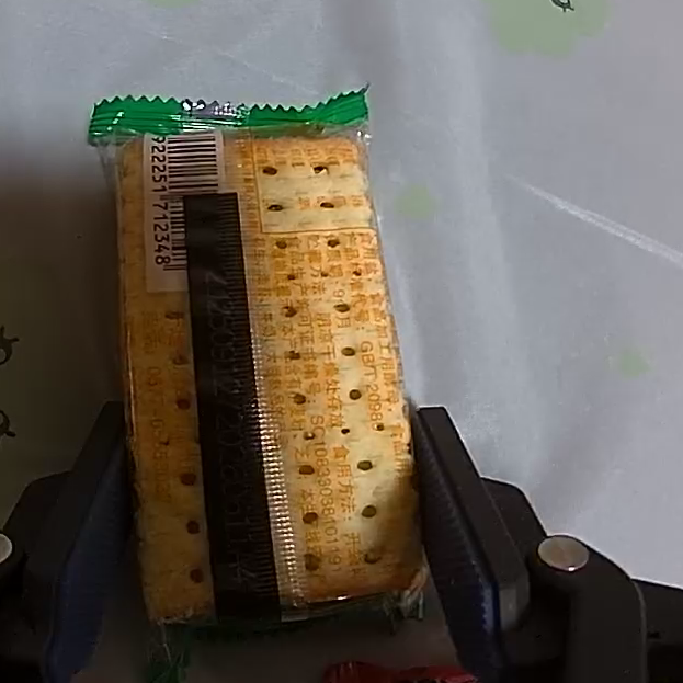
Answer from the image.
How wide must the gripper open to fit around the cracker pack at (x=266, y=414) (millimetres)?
I'd estimate 46 millimetres.
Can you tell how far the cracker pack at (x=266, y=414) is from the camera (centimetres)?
Maybe 10.6 centimetres.
